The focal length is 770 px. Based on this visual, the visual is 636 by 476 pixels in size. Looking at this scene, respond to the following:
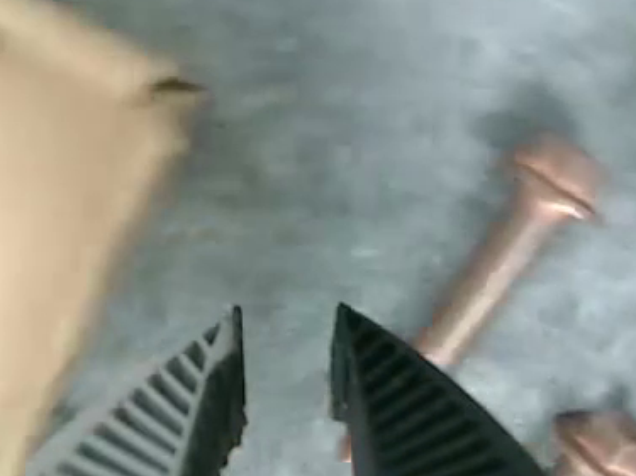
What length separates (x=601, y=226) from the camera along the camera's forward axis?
0.484 ft

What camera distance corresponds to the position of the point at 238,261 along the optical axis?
5.97 inches

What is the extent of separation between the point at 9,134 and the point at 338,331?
0.081 metres

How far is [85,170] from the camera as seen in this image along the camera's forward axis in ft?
0.512

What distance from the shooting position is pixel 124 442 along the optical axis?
0.095 meters

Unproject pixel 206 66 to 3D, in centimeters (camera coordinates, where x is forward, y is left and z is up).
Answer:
(14.7, 2.1, 3.3)

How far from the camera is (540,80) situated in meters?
0.145

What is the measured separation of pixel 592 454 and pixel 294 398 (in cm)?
5.9

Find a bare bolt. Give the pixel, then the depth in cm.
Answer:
(514, 248), 14.4 cm

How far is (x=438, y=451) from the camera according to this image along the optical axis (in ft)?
0.312

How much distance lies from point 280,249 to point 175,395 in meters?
0.052

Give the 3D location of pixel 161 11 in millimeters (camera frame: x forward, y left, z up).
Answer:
(146, 30, 43)

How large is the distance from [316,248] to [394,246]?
1.5 centimetres

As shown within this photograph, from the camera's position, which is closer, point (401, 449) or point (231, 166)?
point (401, 449)

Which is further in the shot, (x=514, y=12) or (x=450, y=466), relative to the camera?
(x=514, y=12)

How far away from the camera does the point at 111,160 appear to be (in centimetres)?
15.5

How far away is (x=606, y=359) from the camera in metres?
0.151
